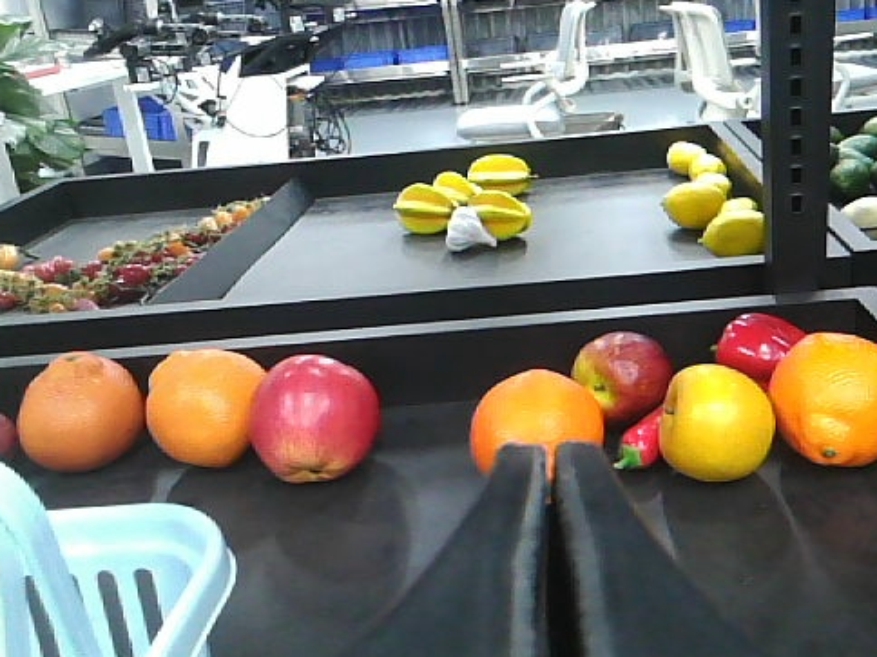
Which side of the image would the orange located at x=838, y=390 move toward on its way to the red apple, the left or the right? left
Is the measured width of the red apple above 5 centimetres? yes
